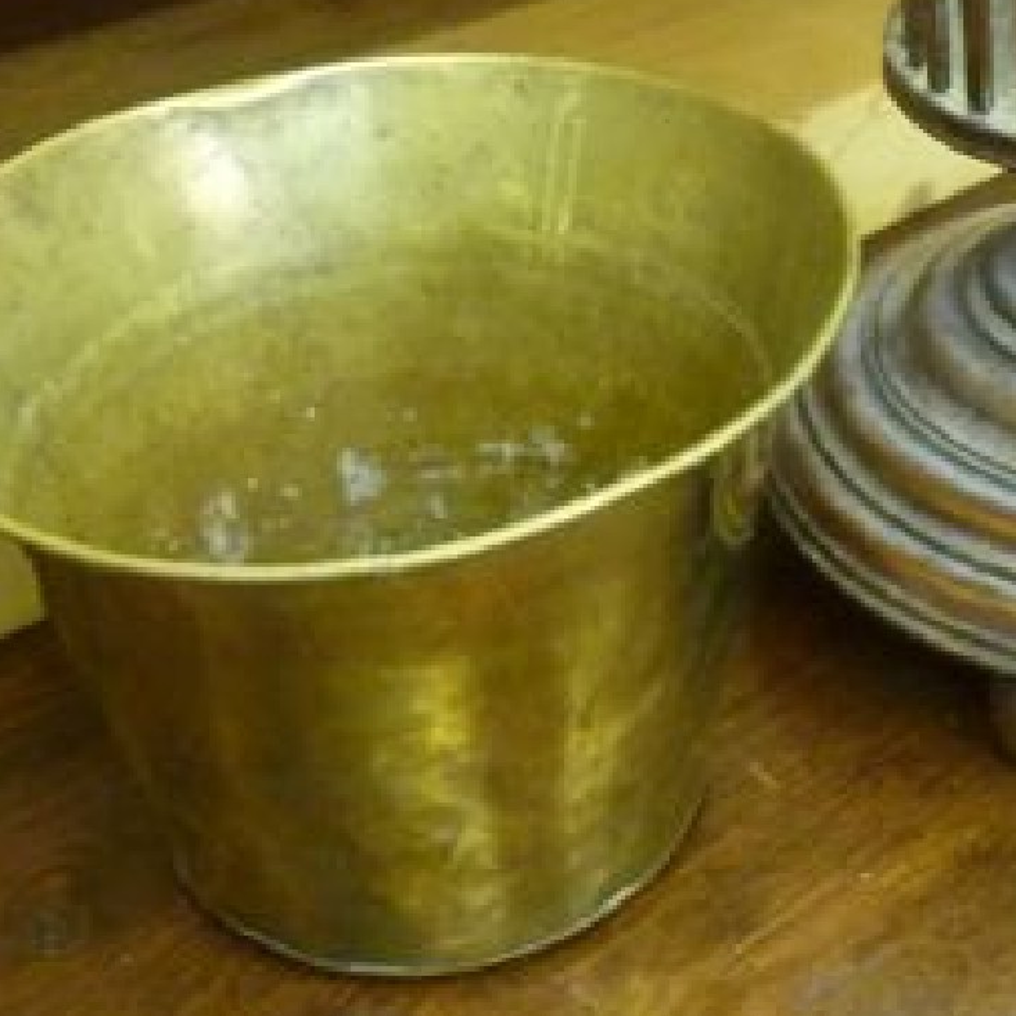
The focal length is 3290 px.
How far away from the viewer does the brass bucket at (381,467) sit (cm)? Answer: 126.4 centimetres
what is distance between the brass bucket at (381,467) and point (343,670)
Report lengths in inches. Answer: 9.5 inches
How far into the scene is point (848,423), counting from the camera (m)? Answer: 1.301 metres
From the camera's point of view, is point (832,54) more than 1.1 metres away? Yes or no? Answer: yes
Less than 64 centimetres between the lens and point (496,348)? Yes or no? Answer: no
